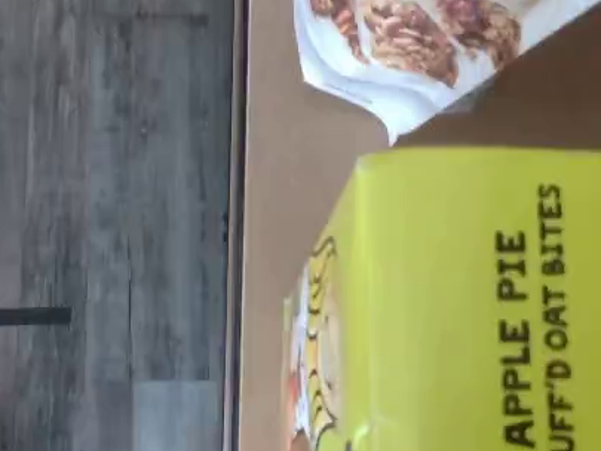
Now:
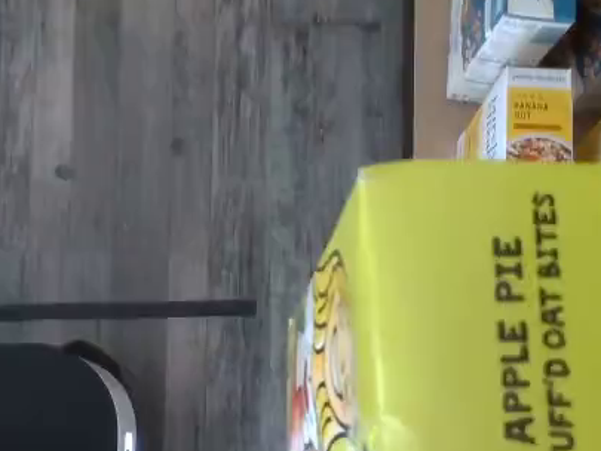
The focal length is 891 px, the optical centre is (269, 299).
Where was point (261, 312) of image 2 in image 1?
[77, 320]
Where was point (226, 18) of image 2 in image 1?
[44, 8]
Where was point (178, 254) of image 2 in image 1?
out of view
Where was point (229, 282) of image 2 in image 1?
[42, 289]
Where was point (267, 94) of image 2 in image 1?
[88, 89]
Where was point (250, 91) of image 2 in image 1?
[69, 86]
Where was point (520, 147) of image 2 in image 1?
hidden
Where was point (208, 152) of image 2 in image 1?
[23, 150]
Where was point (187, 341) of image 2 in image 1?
out of view
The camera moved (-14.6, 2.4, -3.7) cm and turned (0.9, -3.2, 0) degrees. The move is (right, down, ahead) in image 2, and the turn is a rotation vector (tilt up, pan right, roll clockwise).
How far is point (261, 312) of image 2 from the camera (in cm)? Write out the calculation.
Same point in image 1: (77, 320)
Lens distortion: small
With the camera's turn undone = (77, 320) rotated by (-0.9, 3.2, 0) degrees = (128, 334)
Shift in x = 128 - 261 = -133 px
Pixels from centre = 128 - 269 = -141 px
Depth = (focal length * move right - pixels from centre * move ahead) / shift = (891 * (-14.6) - (-141) * (-3.7)) / (-133) = (-13008.6 - 521.7) / (-133) = -13530.3 / (-133) = 101.7 cm
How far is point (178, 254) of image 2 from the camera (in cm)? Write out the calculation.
Same point in image 1: out of view, so can't triangulate
Depth ≈ 104.1 cm
